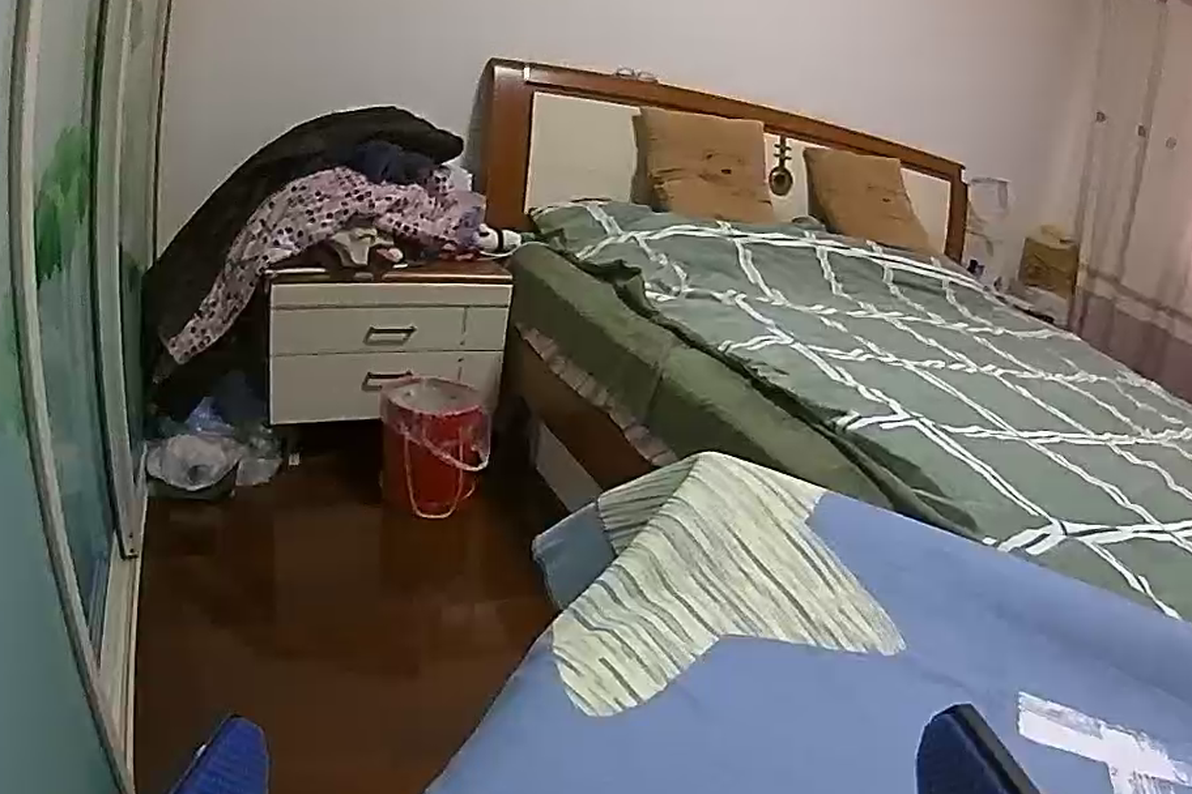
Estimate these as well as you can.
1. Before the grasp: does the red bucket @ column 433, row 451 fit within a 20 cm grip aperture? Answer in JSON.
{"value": false}
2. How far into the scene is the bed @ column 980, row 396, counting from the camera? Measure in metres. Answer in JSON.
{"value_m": 1.409}
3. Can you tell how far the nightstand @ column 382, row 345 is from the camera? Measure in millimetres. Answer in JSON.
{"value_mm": 1801}
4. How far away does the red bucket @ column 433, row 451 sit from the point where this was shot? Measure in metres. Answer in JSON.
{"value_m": 1.737}
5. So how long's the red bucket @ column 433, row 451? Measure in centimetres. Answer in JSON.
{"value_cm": 33.4}
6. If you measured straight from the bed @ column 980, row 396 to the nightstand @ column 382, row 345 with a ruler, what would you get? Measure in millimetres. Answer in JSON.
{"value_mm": 1302}
